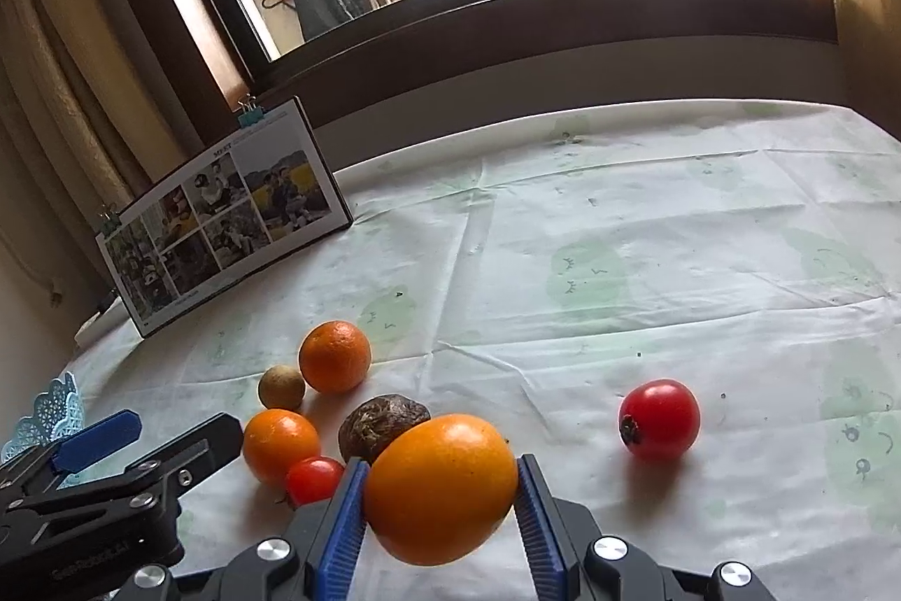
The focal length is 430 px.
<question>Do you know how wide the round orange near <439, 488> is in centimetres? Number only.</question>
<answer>4.1</answer>
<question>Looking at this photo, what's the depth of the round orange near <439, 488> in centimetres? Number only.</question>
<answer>9.9</answer>
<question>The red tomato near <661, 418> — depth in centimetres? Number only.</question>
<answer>12.4</answer>
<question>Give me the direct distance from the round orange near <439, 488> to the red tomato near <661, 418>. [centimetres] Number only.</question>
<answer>7.6</answer>
